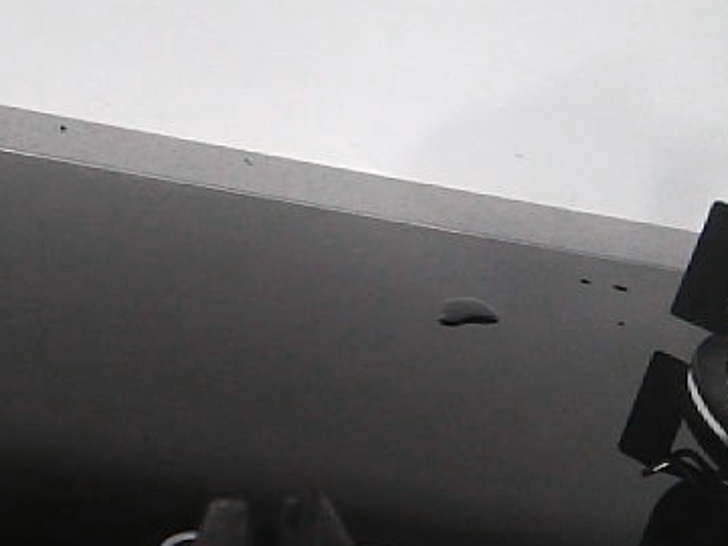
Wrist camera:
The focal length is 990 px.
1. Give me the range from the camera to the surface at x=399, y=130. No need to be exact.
0.57 metres
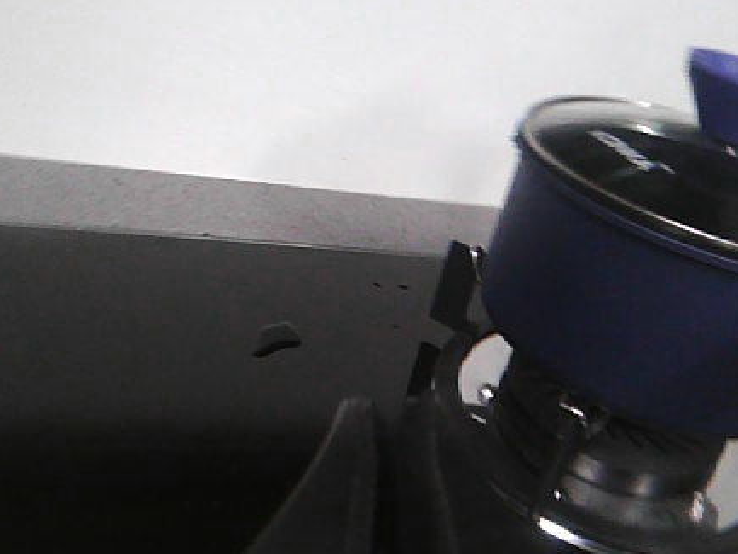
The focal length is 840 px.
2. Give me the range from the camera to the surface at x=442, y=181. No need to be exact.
0.64 metres
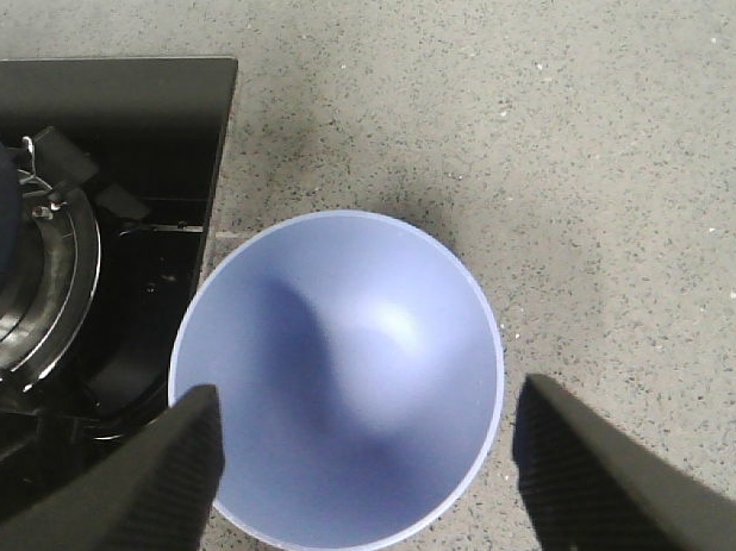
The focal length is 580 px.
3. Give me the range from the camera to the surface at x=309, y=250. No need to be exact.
0.29 metres
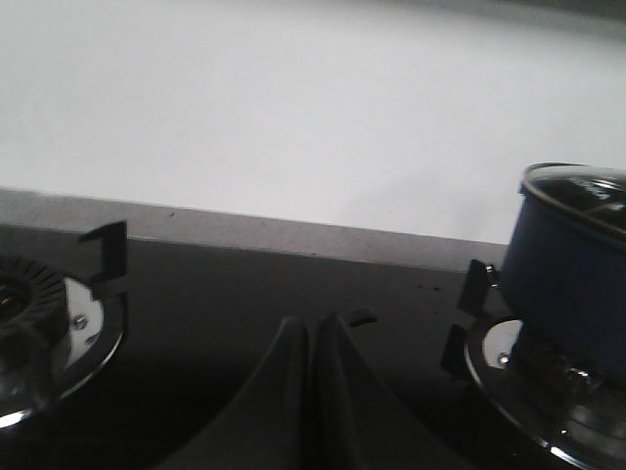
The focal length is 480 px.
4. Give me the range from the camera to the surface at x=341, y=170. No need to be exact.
0.56 metres
